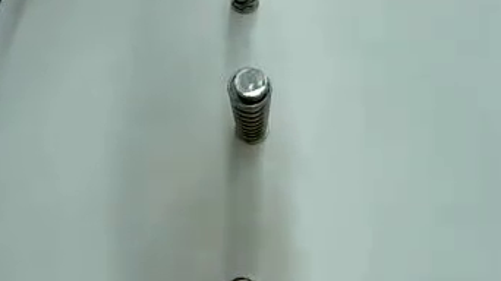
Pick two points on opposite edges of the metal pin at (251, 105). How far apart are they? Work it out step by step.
Physical size: about 1.4 cm
Edges: (232, 105), (270, 105)
Size in pixels = 270 - 232 = 38 px
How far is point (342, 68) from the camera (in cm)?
16.5
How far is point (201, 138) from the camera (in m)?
0.162
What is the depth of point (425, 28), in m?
0.167
